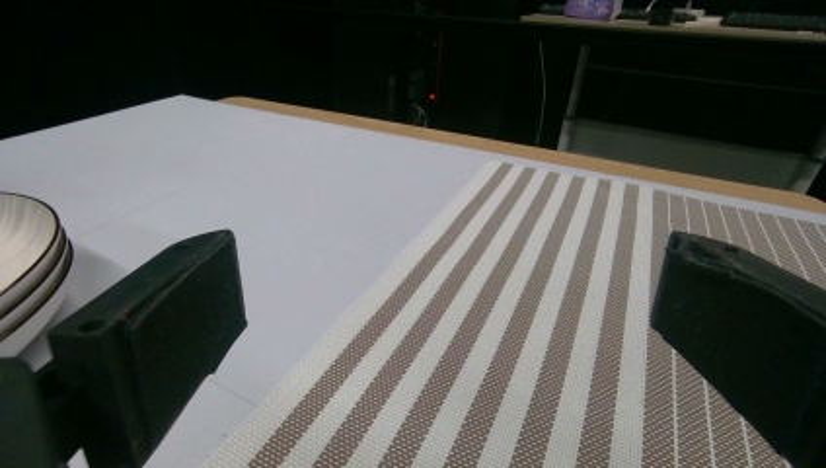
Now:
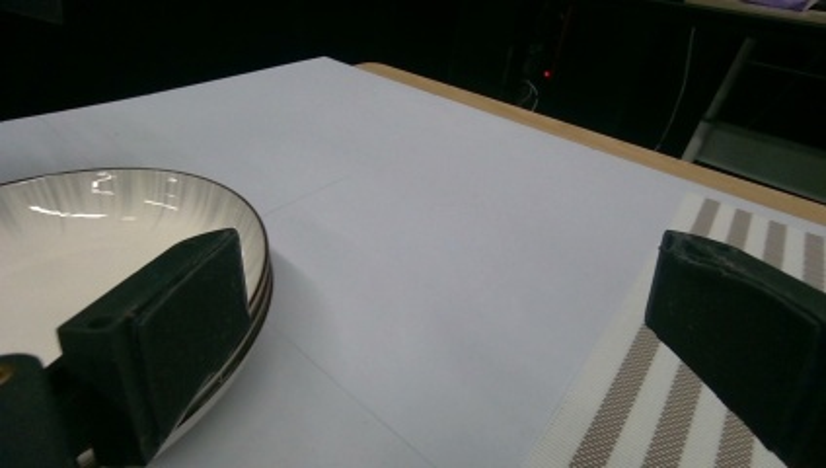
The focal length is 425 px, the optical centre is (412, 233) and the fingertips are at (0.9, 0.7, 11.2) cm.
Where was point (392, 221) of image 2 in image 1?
[220, 217]
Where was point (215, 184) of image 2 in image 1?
[17, 196]
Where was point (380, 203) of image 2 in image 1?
[212, 205]
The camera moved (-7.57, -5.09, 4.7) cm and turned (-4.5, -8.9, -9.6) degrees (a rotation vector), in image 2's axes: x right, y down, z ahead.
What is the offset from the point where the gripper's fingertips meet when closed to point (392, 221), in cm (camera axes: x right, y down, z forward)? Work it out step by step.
Match in image 1: (220, 217)
Lens distortion: small
Without the rotation = (220, 217) rotated by (4.5, 8.9, 9.6) degrees = (301, 160)
Shift in x = 301 − 392 = -91 px
Pixels from centre = 301 − 412 = -111 px
Depth = (focal length × move right − pixels from centre × move ahead) / shift = (425 × (-7.57) − (-111) × 4.7) / (-91) = (-3217.25 − (-521.7)) / (-91) = -2695.55 / (-91) = 29.6 cm
Right of the camera = (x − centre x) × depth / focal length = (392 − 412) × 29.6 / 425 = -1.4 cm
Down from the camera = (y − centre y) × depth / focal length = (221 − 233) × 29.6 / 425 = -0.8 cm
Offset = (right, down, depth) − fingertips = (-1.4, -0.8, 29.6) − (0.9, 0.7, 11.2) = (-2.3, -1.5, 18.4) cm
If I closed now, would that point be between the fingertips? no
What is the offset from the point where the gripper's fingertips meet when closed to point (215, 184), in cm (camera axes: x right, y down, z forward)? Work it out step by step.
Match in image 1: (17, 196)
Lens distortion: small
Without the rotation = (17, 196) rotated by (4.5, 8.9, 9.6) degrees = (133, 115)
Shift in x = 133 − 215 = -82 px
Pixels from centre = 133 − 412 = -279 px
Depth = (focal length × move right − pixels from centre × move ahead) / shift = (425 × (-7.57) − (-279) × 4.7) / (-82) = (-3217.25 − (-1311.3)) / (-82) = -1905.95 / (-82) = 23.2 cm
Right of the camera = (x − centre x) × depth / focal length = (215 − 412) × 23.2 / 425 = -10.8 cm
Down from the camera = (y − centre y) × depth / focal length = (184 − 233) × 23.2 / 425 = -2.7 cm
Offset = (right, down, depth) − fingertips = (-10.8, -2.7, 23.2) − (0.9, 0.7, 11.2) = (-11.7, -3.4, 12.0) cm
If I closed now, would that point be between the fingertips? no
